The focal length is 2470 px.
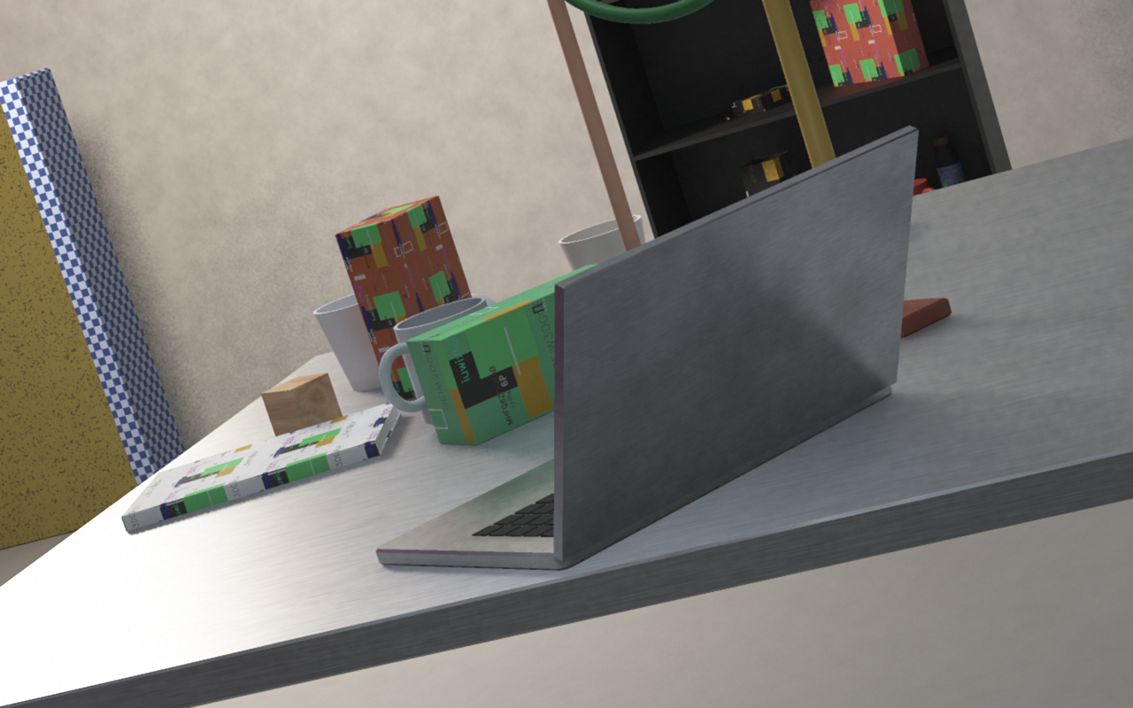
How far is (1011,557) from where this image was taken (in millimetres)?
3304

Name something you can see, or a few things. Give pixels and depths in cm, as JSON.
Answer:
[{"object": "cube", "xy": [301, 403], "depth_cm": 226.6}, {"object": "box", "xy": [401, 273], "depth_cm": 225.4}]

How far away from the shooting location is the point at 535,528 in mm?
1611

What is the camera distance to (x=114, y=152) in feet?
19.473

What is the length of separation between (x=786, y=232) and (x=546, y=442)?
416mm

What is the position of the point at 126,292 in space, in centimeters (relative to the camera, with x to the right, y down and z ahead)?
(-81.3, -11.4, 456.5)

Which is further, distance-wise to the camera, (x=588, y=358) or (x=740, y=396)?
(x=740, y=396)

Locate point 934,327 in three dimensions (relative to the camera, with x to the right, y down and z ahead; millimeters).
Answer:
(280, -20, 1885)

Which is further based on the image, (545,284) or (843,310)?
(545,284)

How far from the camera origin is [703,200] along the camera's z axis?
4.566 meters

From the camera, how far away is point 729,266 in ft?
5.035

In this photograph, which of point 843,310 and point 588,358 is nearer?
point 588,358

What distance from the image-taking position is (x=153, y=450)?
451.7cm

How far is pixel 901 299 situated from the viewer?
5.519 feet

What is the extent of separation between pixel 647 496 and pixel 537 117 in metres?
4.169

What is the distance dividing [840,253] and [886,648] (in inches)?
61.96

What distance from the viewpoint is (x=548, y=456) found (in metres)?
1.871

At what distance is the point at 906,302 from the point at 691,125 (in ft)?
8.431
